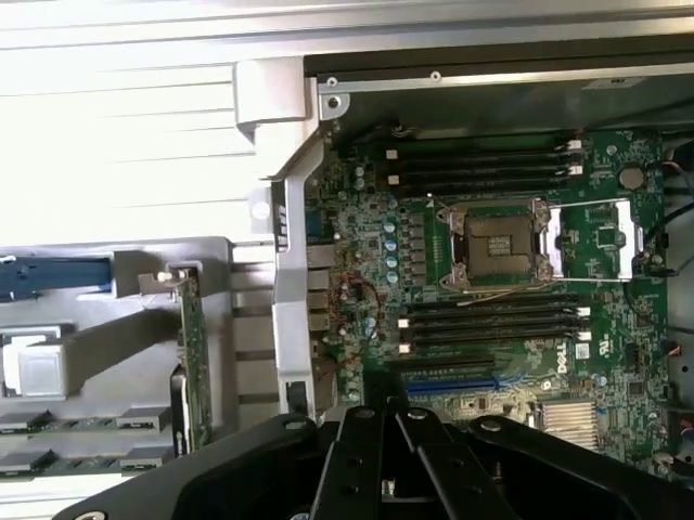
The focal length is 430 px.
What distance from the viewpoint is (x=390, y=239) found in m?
0.356

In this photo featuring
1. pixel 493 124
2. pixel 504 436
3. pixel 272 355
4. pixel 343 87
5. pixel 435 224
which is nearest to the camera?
pixel 504 436

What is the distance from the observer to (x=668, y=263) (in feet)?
1.230

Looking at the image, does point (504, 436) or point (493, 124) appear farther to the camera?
point (493, 124)

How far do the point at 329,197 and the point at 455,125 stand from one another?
4.57 inches

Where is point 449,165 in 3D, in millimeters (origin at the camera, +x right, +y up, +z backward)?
(86, 83, -355)

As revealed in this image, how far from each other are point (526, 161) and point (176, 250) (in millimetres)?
308

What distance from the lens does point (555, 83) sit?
21.2 cm

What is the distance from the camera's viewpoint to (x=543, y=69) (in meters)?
0.203

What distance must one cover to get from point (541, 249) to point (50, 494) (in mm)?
474

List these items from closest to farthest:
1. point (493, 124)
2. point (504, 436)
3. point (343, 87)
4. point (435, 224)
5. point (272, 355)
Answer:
point (504, 436), point (343, 87), point (493, 124), point (435, 224), point (272, 355)

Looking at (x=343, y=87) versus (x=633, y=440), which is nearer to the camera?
(x=343, y=87)

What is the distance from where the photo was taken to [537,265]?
354mm

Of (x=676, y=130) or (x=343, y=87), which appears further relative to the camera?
(x=676, y=130)

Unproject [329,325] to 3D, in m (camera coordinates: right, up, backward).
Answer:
(-0.014, -0.050, -0.350)

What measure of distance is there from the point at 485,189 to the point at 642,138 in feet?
0.465

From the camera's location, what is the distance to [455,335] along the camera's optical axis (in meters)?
0.360

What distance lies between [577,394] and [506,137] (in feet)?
0.750

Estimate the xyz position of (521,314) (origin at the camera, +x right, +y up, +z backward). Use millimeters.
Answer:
(147, -42, -358)

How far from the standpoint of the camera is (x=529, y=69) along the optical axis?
0.204m

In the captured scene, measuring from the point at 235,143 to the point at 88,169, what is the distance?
0.133 m

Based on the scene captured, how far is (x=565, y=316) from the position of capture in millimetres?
357

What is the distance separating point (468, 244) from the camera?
1.165 ft
